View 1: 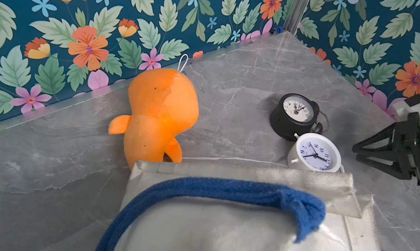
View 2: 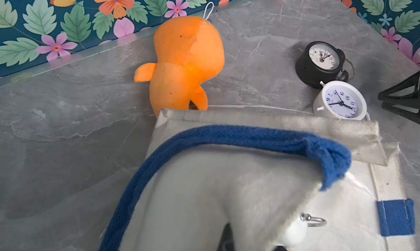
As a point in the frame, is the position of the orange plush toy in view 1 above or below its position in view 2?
below
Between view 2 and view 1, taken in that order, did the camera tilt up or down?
up
